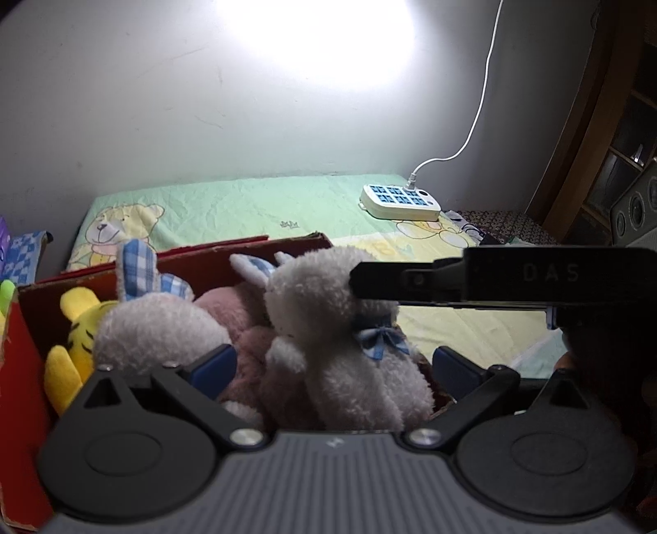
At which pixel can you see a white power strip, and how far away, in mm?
[400, 201], 602 mm

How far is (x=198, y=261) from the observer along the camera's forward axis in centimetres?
22.5

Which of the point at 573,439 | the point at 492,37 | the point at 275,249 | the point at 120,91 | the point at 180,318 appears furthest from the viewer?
the point at 492,37

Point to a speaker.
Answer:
(637, 210)

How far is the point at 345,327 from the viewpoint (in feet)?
0.482

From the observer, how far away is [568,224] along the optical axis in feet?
3.944

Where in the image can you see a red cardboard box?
(33, 325)

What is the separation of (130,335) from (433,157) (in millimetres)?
888

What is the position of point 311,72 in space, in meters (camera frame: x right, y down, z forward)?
(-0.054, -0.409, 0.526)

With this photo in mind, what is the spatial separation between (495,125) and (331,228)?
0.757 meters

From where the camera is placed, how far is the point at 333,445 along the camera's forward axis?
0.056 m

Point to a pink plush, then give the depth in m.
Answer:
[234, 312], 0.187 m

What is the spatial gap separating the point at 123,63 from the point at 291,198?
0.438 m

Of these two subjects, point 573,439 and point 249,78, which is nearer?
point 573,439

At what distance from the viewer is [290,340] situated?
0.146 m

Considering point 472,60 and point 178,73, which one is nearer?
point 178,73

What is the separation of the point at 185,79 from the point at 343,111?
1.148 feet

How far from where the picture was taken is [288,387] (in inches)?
5.69

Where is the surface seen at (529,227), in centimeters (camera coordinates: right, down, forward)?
(83.8, -20.0, 114.3)

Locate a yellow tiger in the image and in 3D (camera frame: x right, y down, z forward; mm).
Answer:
[78, 329], at (-166, 36, 140)

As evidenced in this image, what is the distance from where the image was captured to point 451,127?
779mm

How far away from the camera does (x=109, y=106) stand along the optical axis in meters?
0.374
